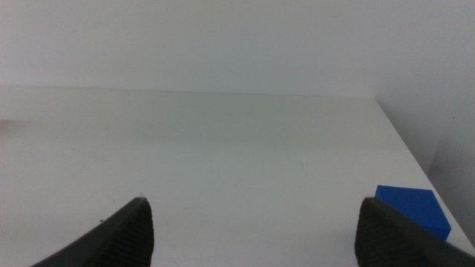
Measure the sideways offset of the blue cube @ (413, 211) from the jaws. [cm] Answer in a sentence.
For the fingers to line up with the blue cube @ (413, 211), the hand should shift 14.0 centimetres right.
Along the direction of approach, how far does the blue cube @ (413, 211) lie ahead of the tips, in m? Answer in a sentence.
The along-axis distance from the fingertips to the blue cube @ (413, 211) works out to 0.142 metres.
